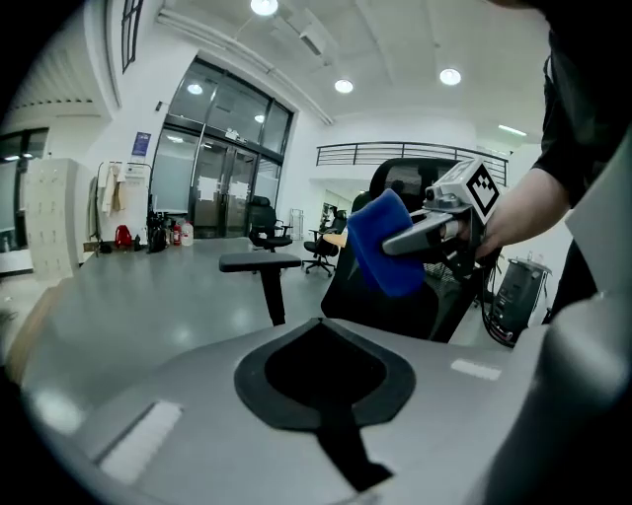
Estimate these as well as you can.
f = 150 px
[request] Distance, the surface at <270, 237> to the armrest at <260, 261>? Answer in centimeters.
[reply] 202.1 centimeters
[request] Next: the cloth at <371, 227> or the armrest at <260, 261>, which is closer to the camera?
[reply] the cloth
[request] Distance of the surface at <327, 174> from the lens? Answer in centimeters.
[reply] 487.0 centimeters
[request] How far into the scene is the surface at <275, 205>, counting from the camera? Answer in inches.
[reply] 187.3 inches
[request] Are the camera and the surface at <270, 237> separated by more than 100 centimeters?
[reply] yes
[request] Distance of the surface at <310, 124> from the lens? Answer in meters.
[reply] 4.392 meters
